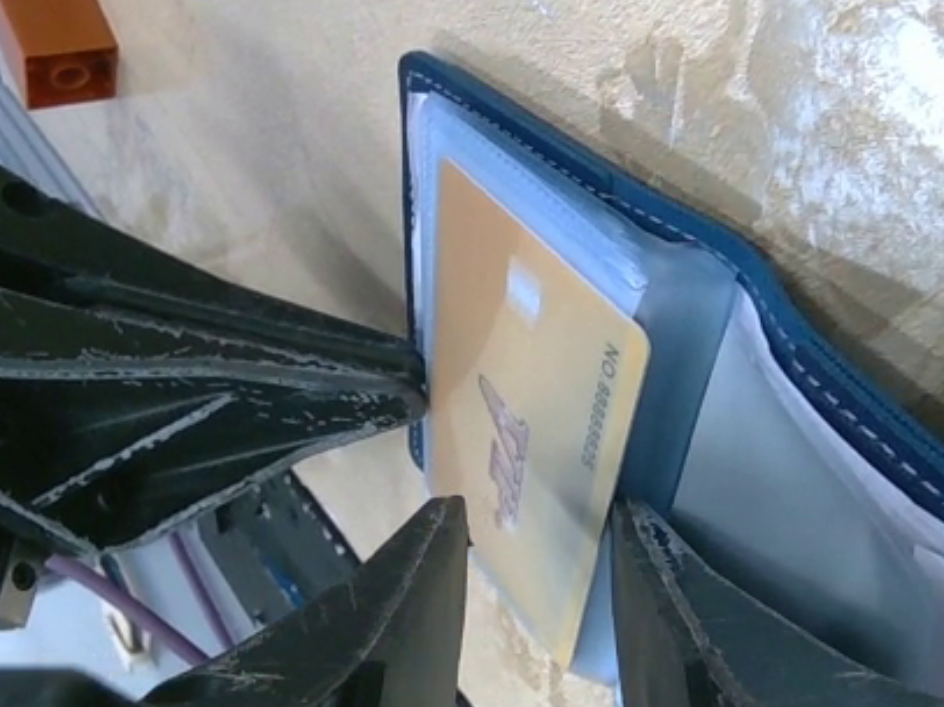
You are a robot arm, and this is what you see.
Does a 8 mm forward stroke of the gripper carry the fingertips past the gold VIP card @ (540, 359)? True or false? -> false
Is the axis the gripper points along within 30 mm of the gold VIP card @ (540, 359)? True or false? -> true
